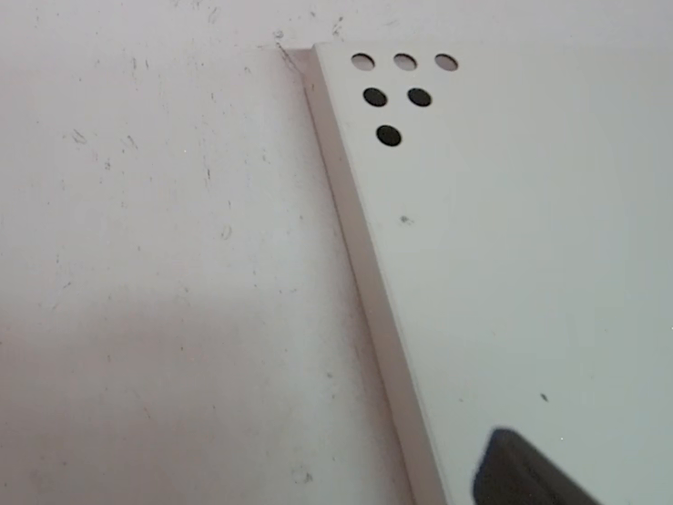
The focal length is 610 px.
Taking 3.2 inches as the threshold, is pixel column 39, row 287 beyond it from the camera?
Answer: yep
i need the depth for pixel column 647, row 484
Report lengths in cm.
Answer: approx. 19.0 centimetres
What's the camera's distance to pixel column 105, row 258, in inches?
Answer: approx. 6.9 inches
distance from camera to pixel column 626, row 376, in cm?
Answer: approx. 20.3 centimetres
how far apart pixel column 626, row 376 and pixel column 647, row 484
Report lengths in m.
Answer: approx. 0.025 metres
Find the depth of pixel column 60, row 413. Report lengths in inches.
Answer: approx. 6.0 inches
